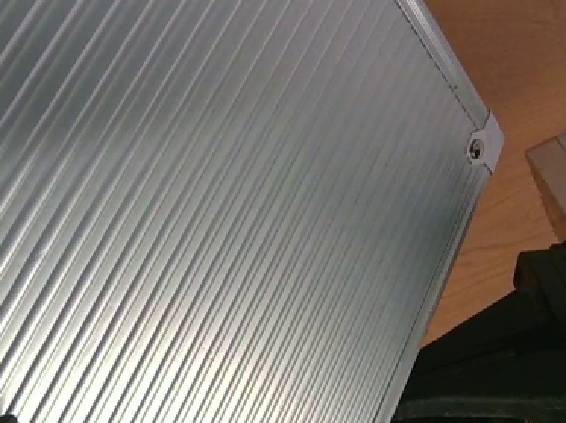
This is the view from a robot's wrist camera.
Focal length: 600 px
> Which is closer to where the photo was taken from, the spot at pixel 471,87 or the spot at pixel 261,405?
the spot at pixel 261,405
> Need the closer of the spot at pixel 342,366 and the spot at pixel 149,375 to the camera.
the spot at pixel 149,375
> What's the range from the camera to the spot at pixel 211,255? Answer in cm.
12.8cm
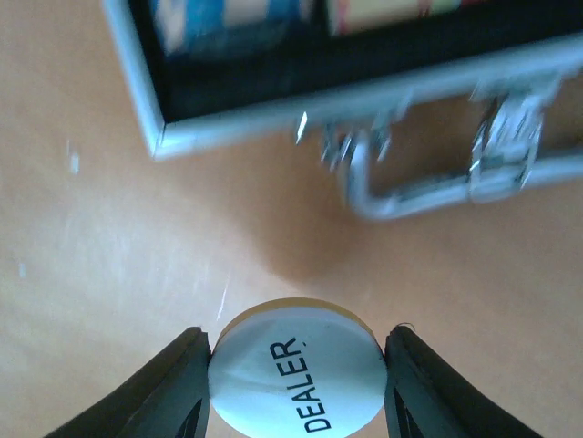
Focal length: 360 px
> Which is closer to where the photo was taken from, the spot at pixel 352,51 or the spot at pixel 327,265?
the spot at pixel 352,51
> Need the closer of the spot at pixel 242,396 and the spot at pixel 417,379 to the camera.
the spot at pixel 417,379
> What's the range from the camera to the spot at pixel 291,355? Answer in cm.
8.8cm
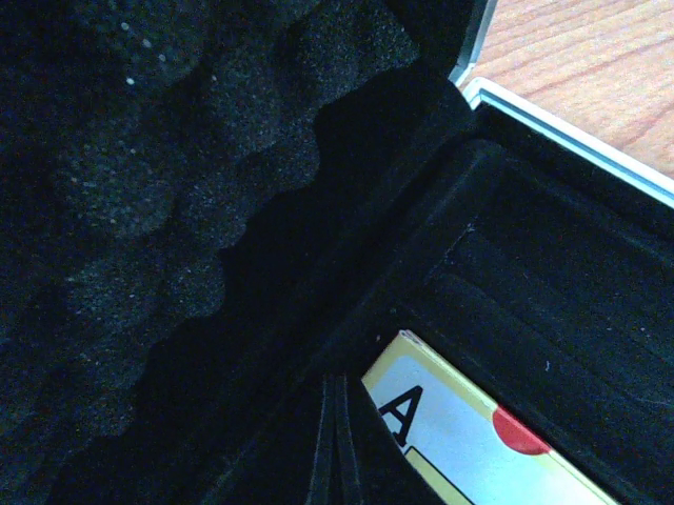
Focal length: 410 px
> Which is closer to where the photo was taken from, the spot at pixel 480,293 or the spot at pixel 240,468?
the spot at pixel 240,468
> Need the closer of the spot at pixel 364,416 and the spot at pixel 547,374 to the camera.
the spot at pixel 364,416
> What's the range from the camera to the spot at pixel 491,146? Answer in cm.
9.1cm
